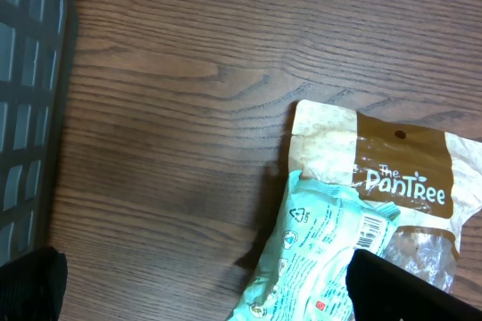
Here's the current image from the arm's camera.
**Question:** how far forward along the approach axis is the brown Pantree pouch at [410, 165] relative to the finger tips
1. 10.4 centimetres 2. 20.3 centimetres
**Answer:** 1. 10.4 centimetres

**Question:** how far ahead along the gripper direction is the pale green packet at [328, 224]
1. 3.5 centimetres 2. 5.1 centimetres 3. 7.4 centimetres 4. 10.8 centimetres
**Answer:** 3. 7.4 centimetres

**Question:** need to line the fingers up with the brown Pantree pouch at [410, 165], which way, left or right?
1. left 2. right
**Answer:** 2. right

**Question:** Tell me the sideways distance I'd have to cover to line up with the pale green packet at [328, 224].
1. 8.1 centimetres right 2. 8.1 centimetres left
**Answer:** 1. 8.1 centimetres right

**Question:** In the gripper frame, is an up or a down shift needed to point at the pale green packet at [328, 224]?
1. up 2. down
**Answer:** 2. down

